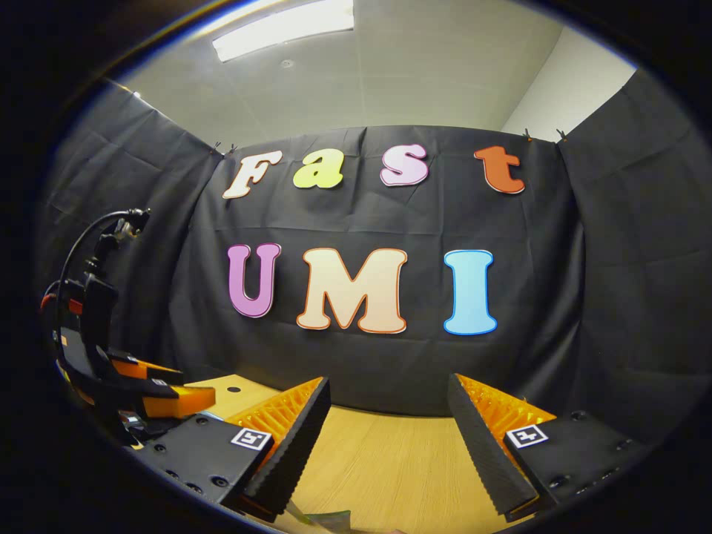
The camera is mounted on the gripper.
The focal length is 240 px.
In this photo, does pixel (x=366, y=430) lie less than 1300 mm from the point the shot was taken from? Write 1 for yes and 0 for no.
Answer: 1
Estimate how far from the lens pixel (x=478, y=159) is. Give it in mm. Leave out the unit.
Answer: 791
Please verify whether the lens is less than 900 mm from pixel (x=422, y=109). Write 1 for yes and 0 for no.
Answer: 0
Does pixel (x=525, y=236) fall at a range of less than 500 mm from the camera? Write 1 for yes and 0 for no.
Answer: 0
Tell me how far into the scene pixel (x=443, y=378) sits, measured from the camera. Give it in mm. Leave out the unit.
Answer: 623
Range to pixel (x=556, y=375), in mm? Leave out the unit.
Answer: 552
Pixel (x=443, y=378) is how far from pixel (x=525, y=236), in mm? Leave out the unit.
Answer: 623
